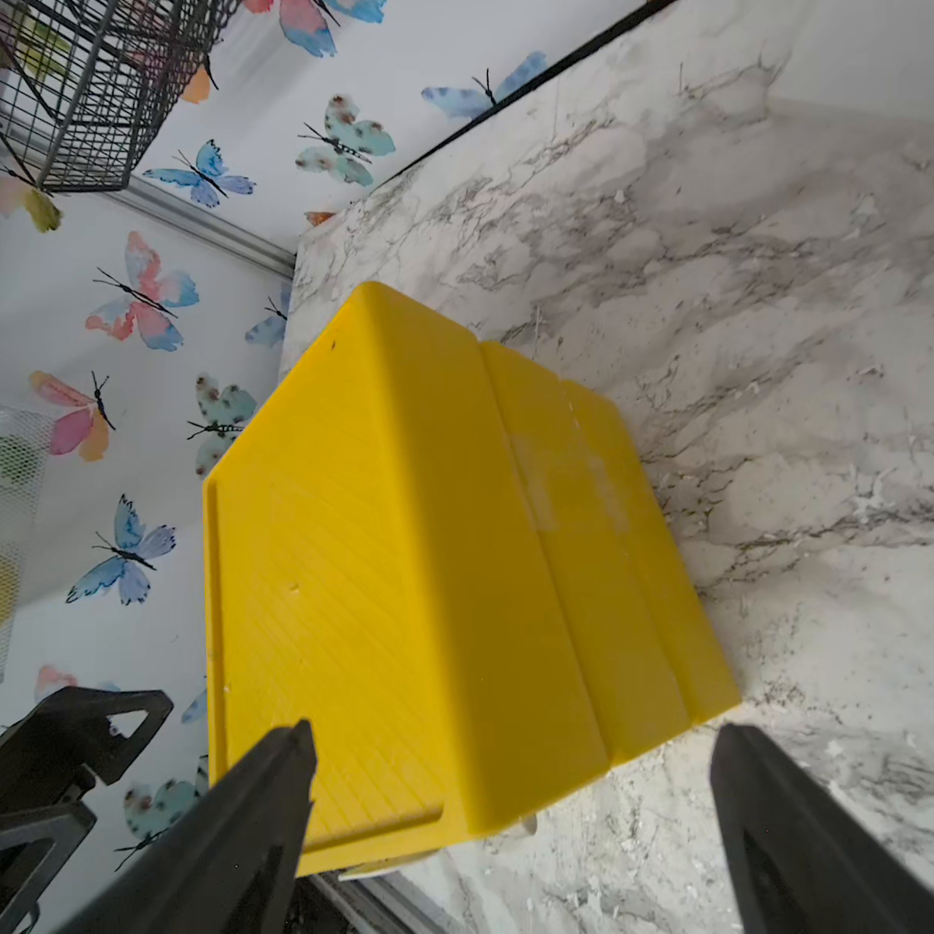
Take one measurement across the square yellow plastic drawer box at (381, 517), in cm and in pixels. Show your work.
Actual size: about 20.1 cm
Endpoints: (309, 348), (513, 823)
Size in the image = sqrt((513 - 309)^2 + (823 - 348)^2) = 517 px
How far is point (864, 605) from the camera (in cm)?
27.9
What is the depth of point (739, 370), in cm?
34.2
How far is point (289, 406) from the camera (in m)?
0.26
